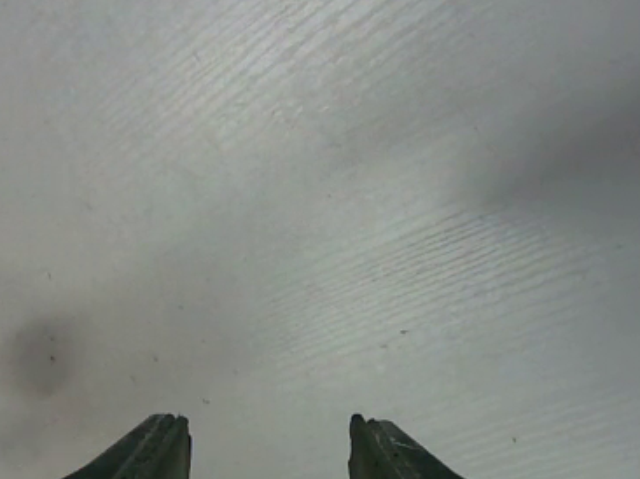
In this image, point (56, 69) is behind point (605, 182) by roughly 37 mm.
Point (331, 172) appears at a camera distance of 218 mm.
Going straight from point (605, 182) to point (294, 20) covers 99 mm.
